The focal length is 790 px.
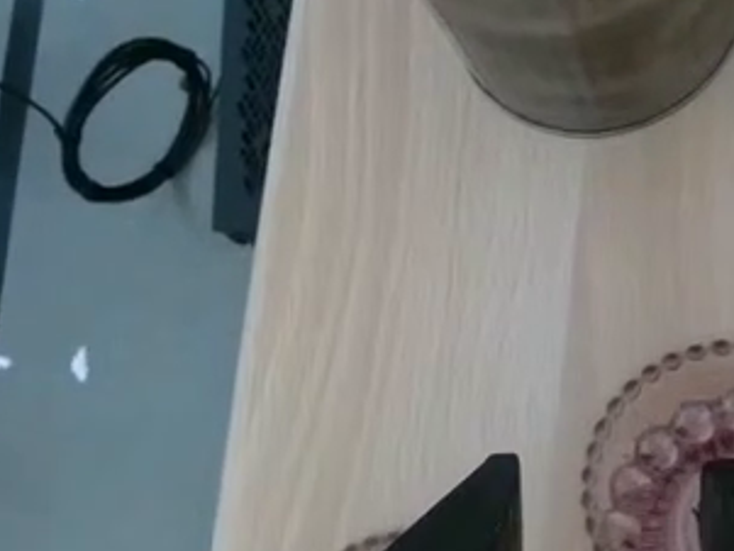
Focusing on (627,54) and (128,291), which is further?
(128,291)

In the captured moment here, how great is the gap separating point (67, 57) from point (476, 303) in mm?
1628

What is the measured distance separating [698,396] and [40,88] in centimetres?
169.1

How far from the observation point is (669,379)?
17.4 centimetres

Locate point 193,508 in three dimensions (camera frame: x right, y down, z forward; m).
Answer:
(-0.284, 0.395, 1.385)

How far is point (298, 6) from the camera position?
23.3cm

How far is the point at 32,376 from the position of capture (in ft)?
5.148

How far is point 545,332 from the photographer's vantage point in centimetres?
18.8

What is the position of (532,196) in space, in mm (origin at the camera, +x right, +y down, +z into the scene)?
(42, -20, 196)

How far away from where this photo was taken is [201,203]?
148.3 centimetres

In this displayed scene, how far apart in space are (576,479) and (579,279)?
4.8cm

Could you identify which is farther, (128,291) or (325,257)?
(128,291)

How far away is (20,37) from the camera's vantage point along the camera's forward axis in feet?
5.630

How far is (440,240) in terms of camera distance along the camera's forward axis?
0.669ft

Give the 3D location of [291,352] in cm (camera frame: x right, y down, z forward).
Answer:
(-1.9, 2.1, 21.6)

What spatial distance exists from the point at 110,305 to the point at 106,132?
317mm

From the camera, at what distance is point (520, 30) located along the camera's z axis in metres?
0.144

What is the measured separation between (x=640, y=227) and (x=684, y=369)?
36mm

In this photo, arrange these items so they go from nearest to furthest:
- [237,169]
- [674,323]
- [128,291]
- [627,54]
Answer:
1. [627,54]
2. [674,323]
3. [237,169]
4. [128,291]

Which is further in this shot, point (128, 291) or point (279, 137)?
point (128, 291)

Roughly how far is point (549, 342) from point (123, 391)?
1.388 meters

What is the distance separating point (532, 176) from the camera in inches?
7.74

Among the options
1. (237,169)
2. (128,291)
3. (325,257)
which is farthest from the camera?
(128,291)
